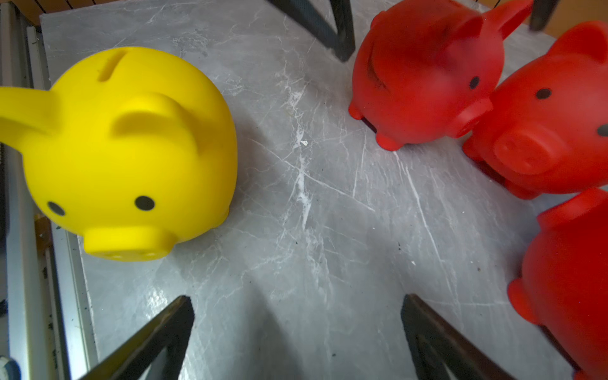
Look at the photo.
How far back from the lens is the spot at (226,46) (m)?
0.298 meters
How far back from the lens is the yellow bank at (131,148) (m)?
0.089 meters
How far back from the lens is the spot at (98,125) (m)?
0.086 meters
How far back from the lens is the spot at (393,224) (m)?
0.178 meters
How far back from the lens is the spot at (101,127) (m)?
0.086 meters
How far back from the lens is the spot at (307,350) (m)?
0.133 meters
